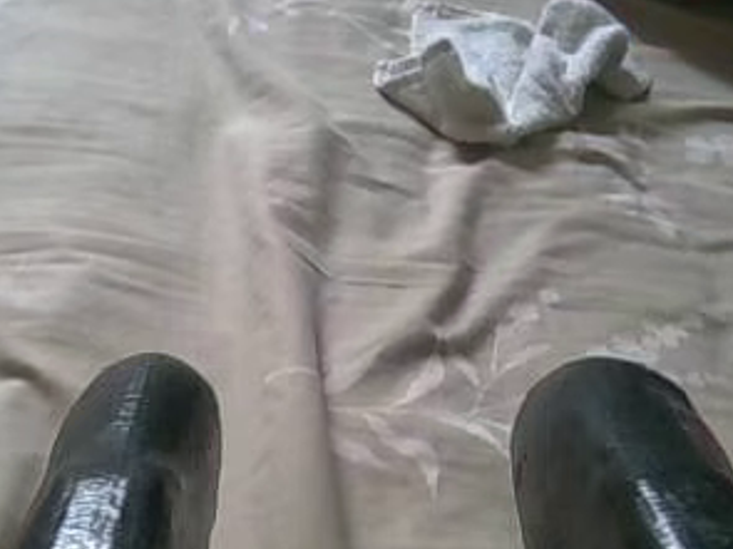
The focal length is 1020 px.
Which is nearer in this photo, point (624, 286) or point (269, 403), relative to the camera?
point (269, 403)

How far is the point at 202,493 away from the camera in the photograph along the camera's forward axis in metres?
0.085

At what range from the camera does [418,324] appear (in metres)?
0.502

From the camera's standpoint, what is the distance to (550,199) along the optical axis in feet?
2.013

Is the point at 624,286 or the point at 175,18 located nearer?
the point at 624,286

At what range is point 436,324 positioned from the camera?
19.89 inches

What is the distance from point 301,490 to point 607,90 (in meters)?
0.420

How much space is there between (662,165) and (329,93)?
219mm

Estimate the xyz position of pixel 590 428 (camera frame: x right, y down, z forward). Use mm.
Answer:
(19, 14, 88)

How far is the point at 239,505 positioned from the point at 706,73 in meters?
0.521

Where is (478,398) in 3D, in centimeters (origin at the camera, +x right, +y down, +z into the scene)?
(5.2, 5.9, 47.3)

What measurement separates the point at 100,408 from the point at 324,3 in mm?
692

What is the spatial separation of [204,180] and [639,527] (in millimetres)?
512

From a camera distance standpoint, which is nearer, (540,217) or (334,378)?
(334,378)

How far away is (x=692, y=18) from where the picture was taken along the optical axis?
793mm

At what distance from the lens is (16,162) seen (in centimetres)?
54.8

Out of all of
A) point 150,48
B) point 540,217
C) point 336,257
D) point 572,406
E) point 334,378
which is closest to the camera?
point 572,406

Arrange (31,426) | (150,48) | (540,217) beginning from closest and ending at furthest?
(31,426), (540,217), (150,48)

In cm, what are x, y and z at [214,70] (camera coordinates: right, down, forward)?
(-9.9, -13.1, 65.4)

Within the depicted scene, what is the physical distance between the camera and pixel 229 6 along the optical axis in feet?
2.355

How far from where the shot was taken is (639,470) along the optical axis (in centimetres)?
7.8

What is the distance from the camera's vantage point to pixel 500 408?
0.471 metres

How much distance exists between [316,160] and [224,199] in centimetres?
6.9
